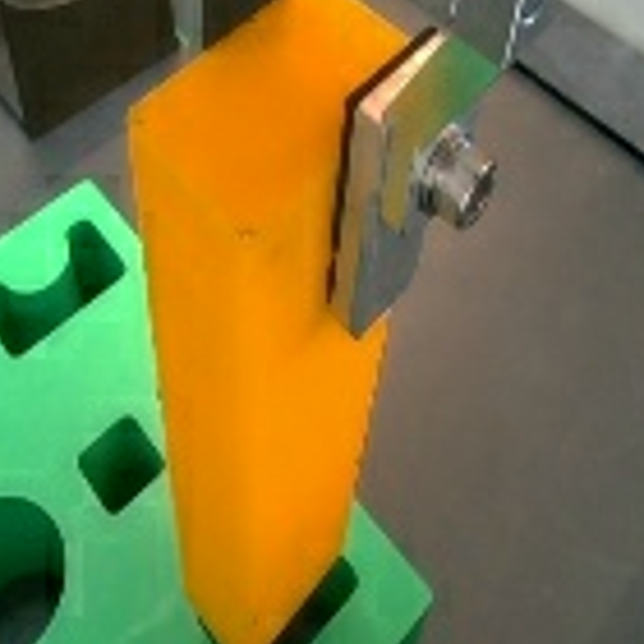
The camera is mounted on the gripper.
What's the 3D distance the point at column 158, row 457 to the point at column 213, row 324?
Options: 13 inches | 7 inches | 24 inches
7 inches
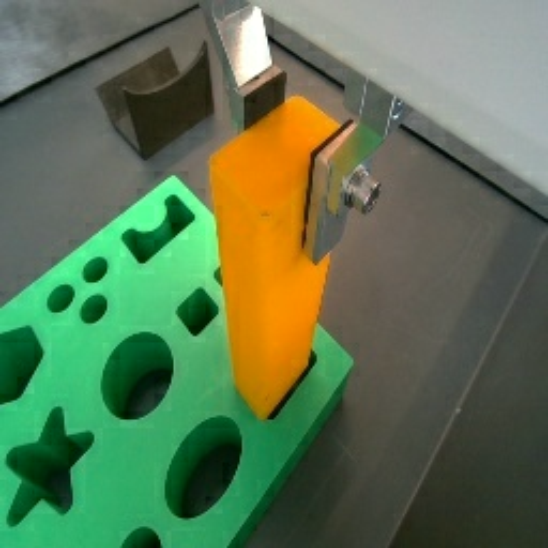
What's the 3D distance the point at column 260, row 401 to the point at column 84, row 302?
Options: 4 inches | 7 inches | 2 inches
7 inches
